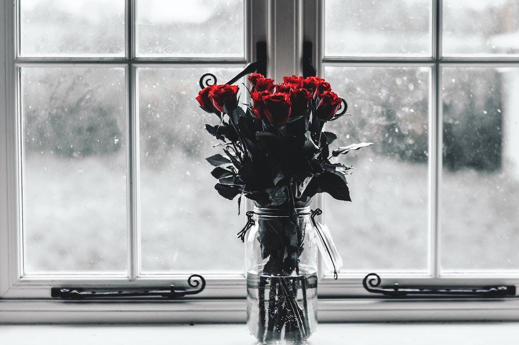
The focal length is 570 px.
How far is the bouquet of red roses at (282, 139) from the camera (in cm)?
104.9
